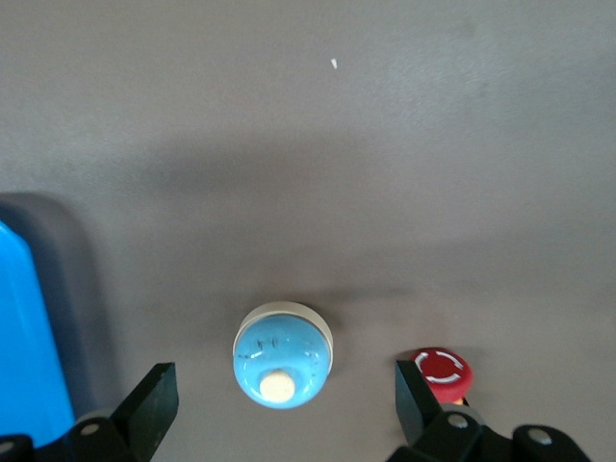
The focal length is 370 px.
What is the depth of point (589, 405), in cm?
25.0
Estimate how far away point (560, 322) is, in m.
0.23
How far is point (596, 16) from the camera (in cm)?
18.9
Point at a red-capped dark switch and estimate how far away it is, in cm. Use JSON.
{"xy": [446, 371], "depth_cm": 22.3}
